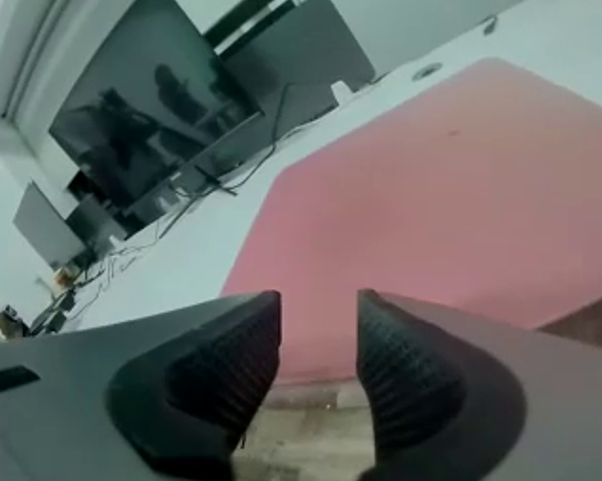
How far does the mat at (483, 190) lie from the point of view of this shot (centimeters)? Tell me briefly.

21.4 centimetres, roughly.

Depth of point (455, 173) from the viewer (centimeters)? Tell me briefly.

Estimated at 24.9 centimetres.

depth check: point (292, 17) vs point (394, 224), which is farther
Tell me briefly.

My answer is point (292, 17).

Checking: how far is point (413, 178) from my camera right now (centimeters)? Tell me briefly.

Looks like 28.3 centimetres.

